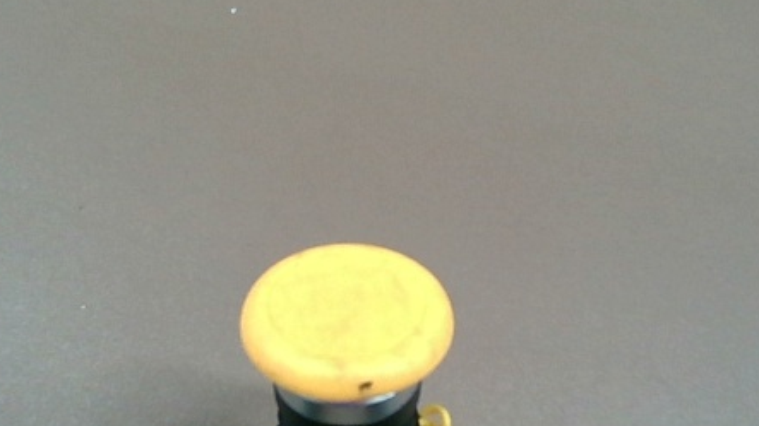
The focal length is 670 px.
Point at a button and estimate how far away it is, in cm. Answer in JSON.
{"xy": [345, 322], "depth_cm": 11.0}
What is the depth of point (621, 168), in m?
0.252
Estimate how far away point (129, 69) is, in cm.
25.7
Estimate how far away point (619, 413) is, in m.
0.210
